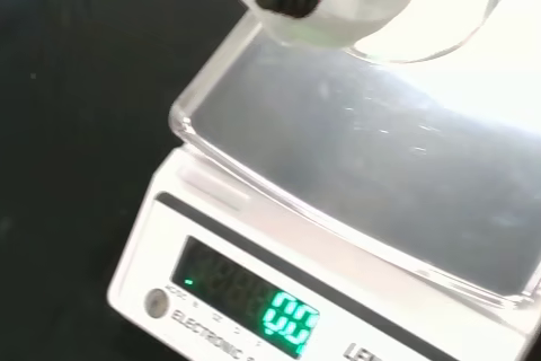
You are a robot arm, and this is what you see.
width of the display at 209,275?
=> 24 mm
